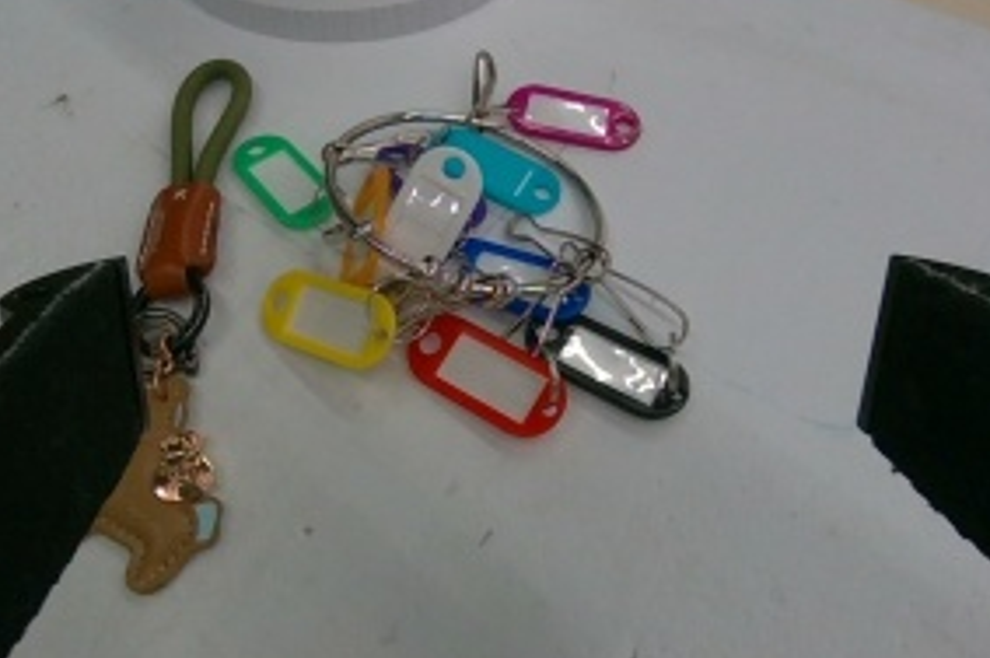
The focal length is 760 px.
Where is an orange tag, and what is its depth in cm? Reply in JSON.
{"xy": [180, 239], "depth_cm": 23.2}
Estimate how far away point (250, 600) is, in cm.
18.2
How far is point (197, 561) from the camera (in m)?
0.19
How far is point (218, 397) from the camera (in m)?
0.21
